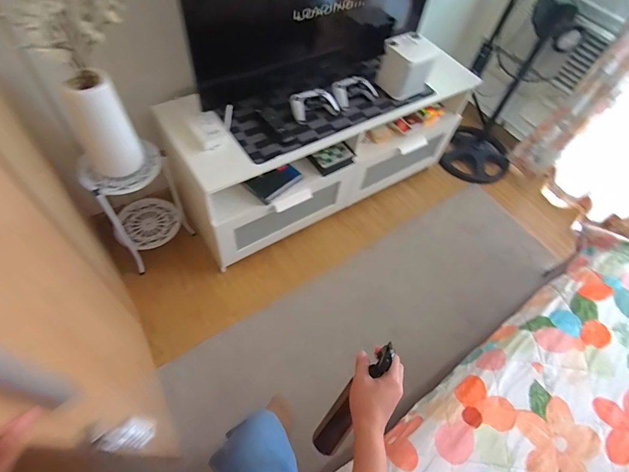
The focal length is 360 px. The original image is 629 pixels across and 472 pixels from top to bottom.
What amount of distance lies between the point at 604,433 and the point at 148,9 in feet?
4.513

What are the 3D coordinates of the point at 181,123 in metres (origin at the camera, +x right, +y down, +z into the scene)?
(-0.392, -0.331, 1.064)

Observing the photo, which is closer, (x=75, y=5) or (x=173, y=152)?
(x=75, y=5)

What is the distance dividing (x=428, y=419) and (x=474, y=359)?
0.739ft

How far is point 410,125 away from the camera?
1435 millimetres

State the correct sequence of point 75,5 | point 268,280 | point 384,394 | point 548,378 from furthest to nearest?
point 268,280, point 548,378, point 75,5, point 384,394

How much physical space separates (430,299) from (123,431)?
120.5cm

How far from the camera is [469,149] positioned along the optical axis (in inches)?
69.64

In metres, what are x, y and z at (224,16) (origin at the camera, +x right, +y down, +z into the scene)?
(-0.430, -1.045, 1.721)

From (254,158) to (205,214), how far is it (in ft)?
0.722

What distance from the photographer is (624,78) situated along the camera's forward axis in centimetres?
136.0

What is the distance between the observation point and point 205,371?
44.47 inches

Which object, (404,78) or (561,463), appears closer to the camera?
(561,463)

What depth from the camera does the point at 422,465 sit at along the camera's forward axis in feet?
2.387

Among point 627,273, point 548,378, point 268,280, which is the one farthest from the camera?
point 268,280

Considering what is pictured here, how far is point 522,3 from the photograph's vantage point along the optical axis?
1.328 metres

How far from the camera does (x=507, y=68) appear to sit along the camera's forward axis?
1.433m

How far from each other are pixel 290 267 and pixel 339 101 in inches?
25.98

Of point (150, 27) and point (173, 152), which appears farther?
point (173, 152)

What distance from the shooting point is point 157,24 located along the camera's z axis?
830 mm

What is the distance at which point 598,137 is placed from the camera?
5.049 ft

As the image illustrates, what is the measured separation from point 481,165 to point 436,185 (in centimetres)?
22.8

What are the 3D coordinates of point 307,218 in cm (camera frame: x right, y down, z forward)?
(-2.7, -6.9, 144.9)
